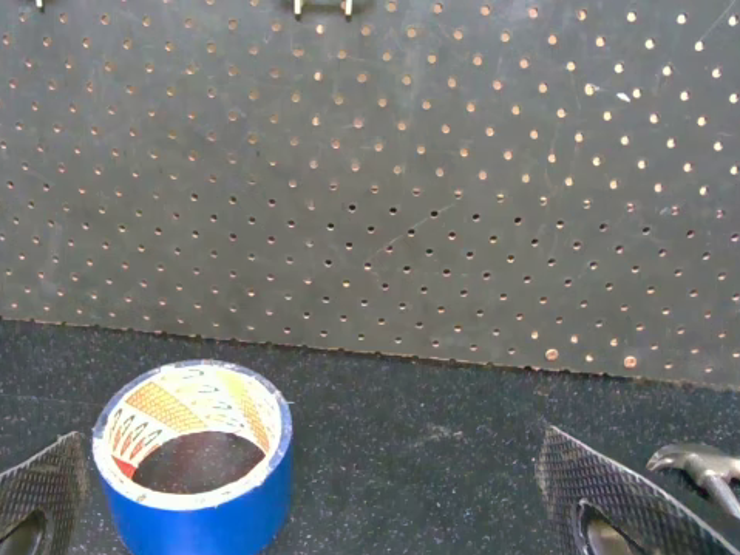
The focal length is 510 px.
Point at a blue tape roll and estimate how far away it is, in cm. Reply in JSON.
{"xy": [220, 523], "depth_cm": 20.6}
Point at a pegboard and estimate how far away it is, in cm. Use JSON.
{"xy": [464, 180], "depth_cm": 30.2}
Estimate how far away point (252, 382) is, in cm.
25.8
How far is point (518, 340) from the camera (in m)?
0.336
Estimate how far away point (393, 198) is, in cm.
31.2
